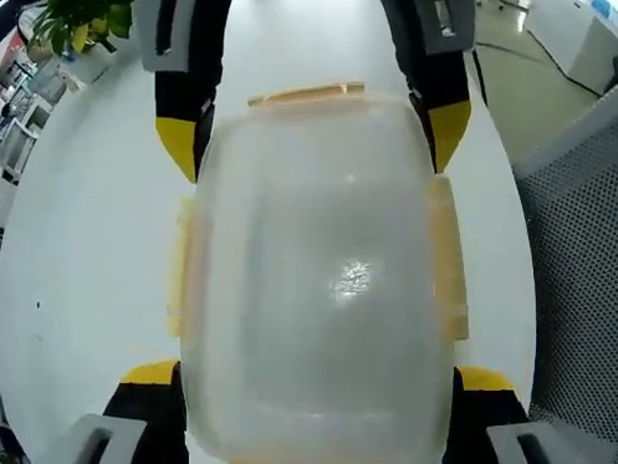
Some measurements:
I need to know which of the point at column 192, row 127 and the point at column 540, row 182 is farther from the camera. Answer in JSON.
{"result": "point at column 540, row 182"}
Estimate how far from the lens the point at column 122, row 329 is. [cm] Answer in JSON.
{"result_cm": 18.6}
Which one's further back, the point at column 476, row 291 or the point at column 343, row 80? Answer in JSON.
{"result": "point at column 343, row 80"}
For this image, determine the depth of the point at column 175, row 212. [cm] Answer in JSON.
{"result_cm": 20.8}
